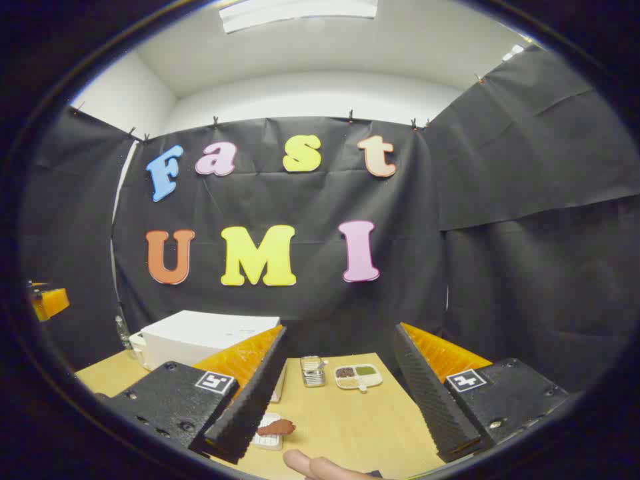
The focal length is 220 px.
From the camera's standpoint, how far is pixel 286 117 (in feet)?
3.45

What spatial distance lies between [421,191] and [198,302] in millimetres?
1288

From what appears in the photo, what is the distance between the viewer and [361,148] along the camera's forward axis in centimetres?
105.3

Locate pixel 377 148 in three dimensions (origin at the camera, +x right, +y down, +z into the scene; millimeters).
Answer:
(306, -576, 1053)

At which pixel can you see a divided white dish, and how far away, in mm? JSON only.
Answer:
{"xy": [358, 377], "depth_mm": 624}

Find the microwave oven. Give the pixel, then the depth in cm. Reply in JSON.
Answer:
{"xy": [203, 343], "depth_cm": 47.4}

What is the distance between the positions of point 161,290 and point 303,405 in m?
0.89

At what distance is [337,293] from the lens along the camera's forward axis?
0.94 metres

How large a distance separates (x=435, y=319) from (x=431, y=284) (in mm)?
213

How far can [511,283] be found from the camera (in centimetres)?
51.9

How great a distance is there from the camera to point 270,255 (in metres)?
0.95

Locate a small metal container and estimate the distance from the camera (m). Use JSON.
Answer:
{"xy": [311, 371], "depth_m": 0.626}

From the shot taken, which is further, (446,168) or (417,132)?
(417,132)

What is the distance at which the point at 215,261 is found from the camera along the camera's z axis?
91.5cm

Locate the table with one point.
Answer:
[343,427]

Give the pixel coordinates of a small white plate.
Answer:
(266,439)

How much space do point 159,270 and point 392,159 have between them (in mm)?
1401

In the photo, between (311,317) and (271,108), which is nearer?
(311,317)

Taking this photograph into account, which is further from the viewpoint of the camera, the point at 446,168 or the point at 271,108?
the point at 271,108

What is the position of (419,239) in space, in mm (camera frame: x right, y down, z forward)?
(485, -7, 967)

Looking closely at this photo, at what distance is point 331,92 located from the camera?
1187mm

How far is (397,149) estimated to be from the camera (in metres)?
1.06
